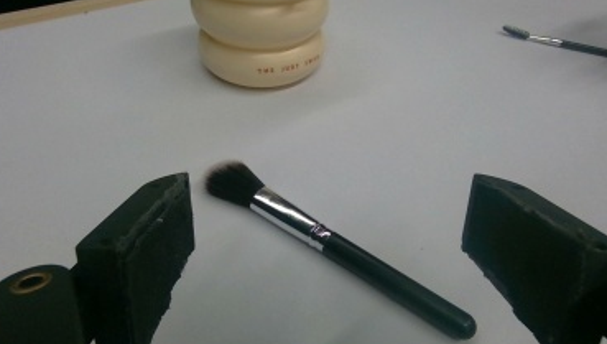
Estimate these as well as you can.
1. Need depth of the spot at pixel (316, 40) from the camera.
I'd say 27.4 cm.
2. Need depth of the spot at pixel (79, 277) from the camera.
I'd say 6.4 cm.
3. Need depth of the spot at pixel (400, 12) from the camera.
I'd say 40.3 cm.
